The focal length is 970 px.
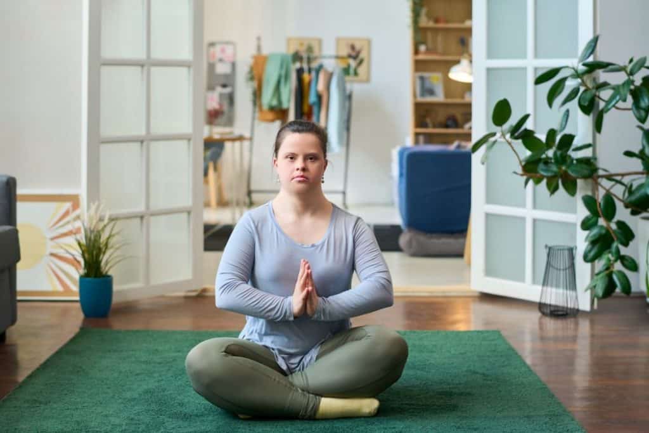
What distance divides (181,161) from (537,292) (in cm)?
202

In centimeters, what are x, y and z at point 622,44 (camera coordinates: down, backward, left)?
(-93, -527, -161)

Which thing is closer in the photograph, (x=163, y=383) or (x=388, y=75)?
(x=163, y=383)

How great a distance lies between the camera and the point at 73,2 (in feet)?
16.7

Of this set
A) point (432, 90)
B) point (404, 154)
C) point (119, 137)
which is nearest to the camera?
point (119, 137)

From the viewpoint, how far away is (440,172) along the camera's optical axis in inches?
277

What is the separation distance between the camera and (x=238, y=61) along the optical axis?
408 inches

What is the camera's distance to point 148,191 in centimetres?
513

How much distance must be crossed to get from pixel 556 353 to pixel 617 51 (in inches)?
79.5

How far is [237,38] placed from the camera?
1035cm

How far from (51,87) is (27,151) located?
1.18ft

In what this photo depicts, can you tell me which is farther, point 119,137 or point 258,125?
point 258,125

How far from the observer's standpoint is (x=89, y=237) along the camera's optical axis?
4.71 metres

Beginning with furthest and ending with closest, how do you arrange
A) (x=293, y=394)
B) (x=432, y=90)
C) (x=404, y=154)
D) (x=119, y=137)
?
(x=432, y=90)
(x=404, y=154)
(x=119, y=137)
(x=293, y=394)

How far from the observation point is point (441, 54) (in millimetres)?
10148

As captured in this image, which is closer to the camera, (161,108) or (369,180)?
(161,108)

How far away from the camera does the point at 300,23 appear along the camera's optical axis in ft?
34.1

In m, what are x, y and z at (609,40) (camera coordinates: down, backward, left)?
(-0.95, -5.28, -1.55)

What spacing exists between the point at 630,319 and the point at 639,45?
5.03 ft

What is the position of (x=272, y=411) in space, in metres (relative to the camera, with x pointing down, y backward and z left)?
(0.60, -2.99, 0.16)

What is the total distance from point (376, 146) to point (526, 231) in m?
5.57

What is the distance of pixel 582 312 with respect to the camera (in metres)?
4.93

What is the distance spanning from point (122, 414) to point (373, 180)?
7.69 m
